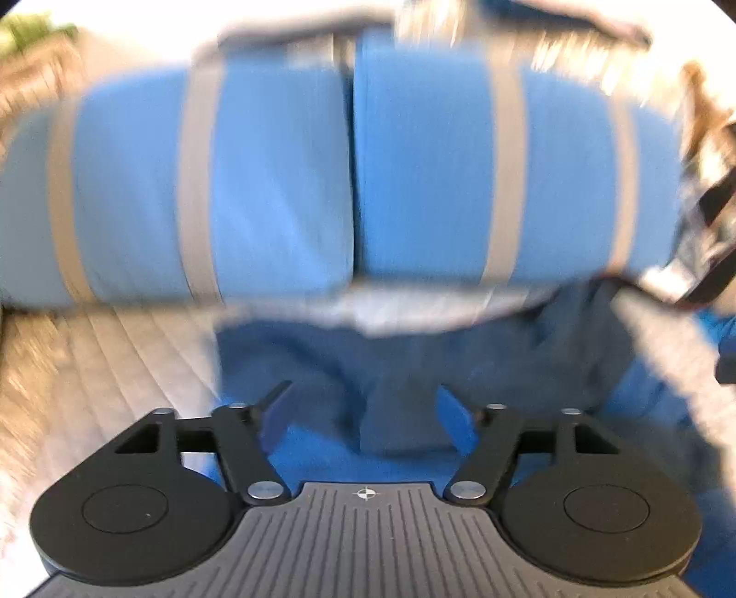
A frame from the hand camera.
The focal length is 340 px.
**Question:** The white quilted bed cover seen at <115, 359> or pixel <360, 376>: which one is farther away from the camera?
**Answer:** the white quilted bed cover seen at <115, 359>

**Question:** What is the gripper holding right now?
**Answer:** Nothing, it looks empty.

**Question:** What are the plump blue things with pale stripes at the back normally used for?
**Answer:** They look like cushions or pillows, which are normally used for resting or leaning on.

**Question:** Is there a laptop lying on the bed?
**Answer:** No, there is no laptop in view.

